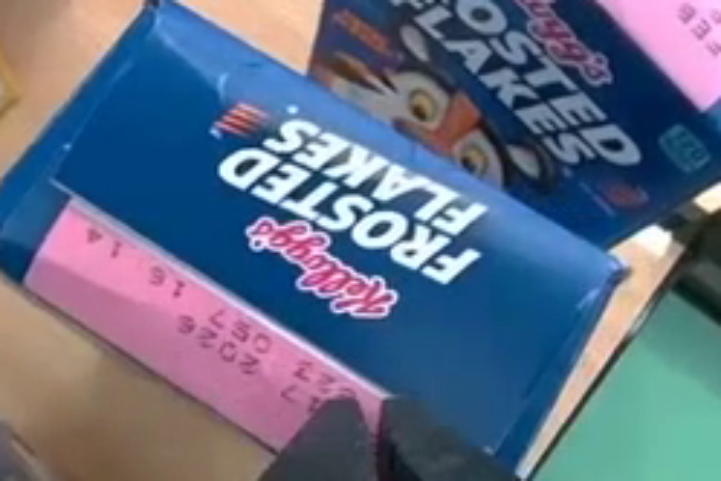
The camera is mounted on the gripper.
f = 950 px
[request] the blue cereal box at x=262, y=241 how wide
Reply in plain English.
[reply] The physical width of the blue cereal box at x=262, y=241 comes out to 4.0 cm.
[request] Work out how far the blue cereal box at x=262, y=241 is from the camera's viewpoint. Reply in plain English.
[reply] Seen from the camera, the blue cereal box at x=262, y=241 lies at a depth of 11.1 cm.
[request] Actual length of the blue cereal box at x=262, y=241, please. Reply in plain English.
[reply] The maximum extent of the blue cereal box at x=262, y=241 is roughly 6.8 cm.
